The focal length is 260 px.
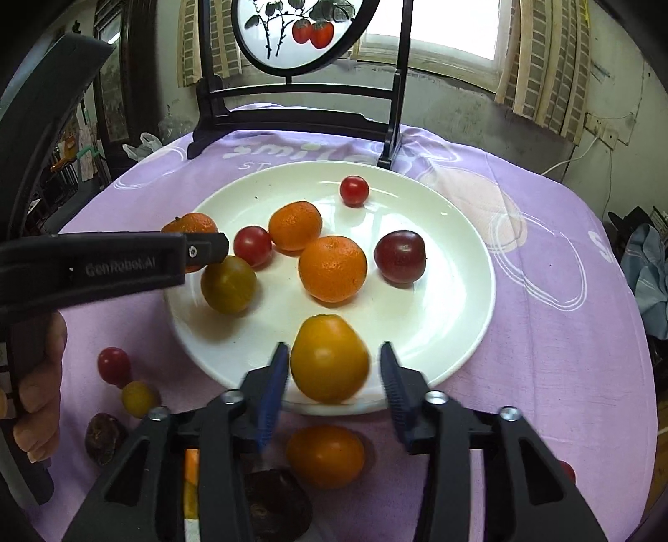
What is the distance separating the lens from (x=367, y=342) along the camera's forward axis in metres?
0.163

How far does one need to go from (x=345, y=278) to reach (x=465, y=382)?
0.354 ft

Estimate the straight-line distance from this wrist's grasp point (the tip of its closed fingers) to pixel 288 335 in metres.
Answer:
0.046

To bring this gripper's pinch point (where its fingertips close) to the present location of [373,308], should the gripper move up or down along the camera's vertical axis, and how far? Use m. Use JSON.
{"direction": "up", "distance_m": 0.019}

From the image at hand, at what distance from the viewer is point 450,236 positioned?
0.214 metres

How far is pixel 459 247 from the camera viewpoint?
0.672ft

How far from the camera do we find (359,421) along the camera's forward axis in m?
0.135

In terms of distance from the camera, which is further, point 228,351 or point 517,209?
point 517,209

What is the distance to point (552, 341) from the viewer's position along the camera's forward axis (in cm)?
16.1

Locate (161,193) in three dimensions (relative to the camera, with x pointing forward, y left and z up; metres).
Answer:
(0.281, 0.241, 0.126)

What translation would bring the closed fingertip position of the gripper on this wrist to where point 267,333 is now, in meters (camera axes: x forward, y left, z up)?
(0.034, 0.045, 0.004)

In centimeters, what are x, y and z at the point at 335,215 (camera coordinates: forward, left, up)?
(24.6, 0.0, 6.7)

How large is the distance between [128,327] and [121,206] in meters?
0.228

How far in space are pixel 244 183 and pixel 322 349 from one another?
0.213 metres

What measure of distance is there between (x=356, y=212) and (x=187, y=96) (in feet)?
4.560

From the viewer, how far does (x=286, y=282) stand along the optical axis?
191 millimetres

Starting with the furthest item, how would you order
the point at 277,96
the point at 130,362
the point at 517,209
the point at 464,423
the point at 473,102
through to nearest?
the point at 277,96 → the point at 473,102 → the point at 517,209 → the point at 130,362 → the point at 464,423

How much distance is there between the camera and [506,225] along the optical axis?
9.76 inches

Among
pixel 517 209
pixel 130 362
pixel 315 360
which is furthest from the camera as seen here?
pixel 517 209

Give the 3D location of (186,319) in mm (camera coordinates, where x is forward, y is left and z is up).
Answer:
(142, 94, -22)

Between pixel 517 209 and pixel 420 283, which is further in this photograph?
pixel 517 209

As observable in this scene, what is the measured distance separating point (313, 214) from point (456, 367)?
145mm

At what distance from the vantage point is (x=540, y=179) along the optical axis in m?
0.340

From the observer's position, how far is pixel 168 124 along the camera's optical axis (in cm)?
102.4

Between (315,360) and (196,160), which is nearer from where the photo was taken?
(315,360)

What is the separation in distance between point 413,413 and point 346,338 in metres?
0.040

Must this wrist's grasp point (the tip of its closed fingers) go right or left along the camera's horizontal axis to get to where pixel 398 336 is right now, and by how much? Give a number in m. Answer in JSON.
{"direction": "right", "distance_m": 0.041}
